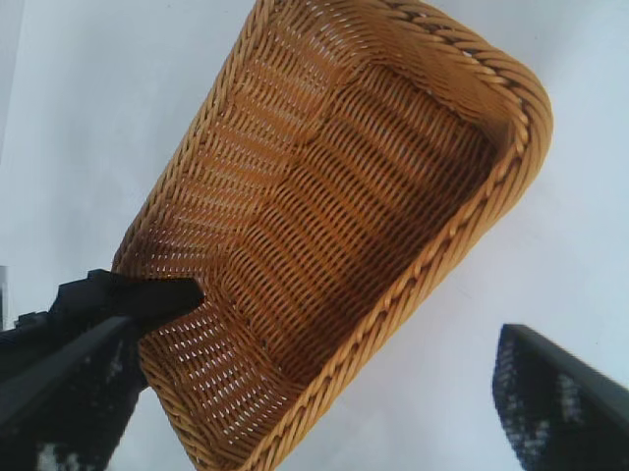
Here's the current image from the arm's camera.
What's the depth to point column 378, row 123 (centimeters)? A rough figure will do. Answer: Roughly 34cm from the viewpoint.
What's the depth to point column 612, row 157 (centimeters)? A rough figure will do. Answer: Roughly 27cm from the viewpoint.
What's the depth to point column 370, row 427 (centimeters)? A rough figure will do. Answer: Roughly 33cm from the viewpoint.
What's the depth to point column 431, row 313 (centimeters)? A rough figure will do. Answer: Roughly 31cm from the viewpoint.
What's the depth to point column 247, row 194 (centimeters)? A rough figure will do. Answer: Roughly 37cm from the viewpoint.
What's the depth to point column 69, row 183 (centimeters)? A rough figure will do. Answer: Roughly 51cm from the viewpoint.
